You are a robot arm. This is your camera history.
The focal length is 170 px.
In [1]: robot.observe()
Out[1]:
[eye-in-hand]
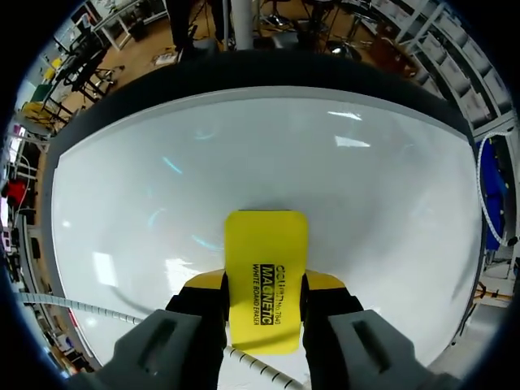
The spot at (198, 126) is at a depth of 13.1 centimetres.
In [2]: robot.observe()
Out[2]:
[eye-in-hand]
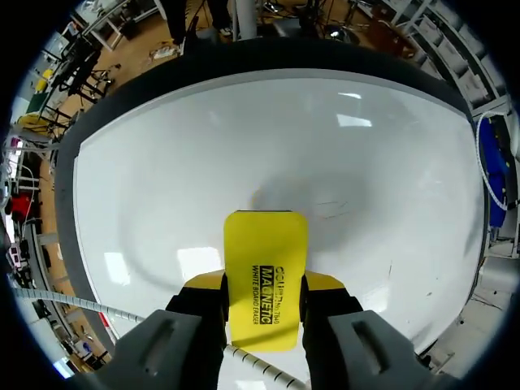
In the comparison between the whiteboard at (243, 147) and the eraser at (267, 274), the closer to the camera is the eraser.
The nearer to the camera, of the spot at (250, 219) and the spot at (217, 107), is the spot at (250, 219).
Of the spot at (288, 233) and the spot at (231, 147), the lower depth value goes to the spot at (288, 233).
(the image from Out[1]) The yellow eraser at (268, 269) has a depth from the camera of 8.7 centimetres.
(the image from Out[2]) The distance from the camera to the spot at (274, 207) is 14.9 centimetres.
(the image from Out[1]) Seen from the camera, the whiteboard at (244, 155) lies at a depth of 12.8 centimetres.
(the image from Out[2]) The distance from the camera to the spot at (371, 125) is 14.8 centimetres.
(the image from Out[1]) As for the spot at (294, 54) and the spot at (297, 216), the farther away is the spot at (294, 54).
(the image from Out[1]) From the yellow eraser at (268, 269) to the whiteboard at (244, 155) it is 8.4 centimetres.
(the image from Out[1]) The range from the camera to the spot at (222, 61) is 14.2 centimetres.
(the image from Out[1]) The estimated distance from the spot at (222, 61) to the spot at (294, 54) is 8.2 centimetres.
